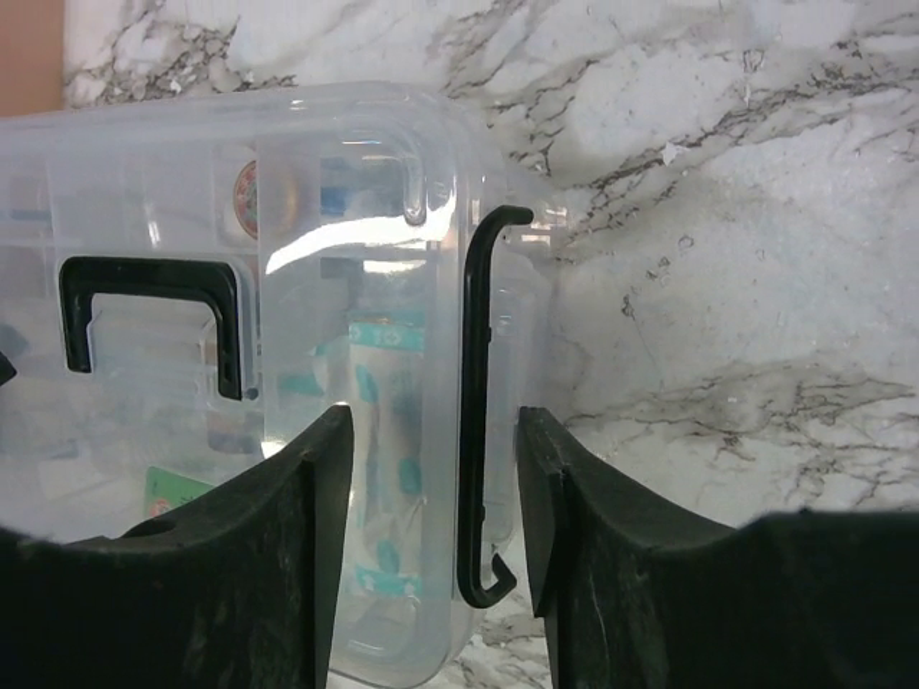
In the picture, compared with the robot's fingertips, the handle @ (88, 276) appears higher.
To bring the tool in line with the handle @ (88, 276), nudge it left.
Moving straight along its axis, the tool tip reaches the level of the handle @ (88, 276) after 0.053 m.
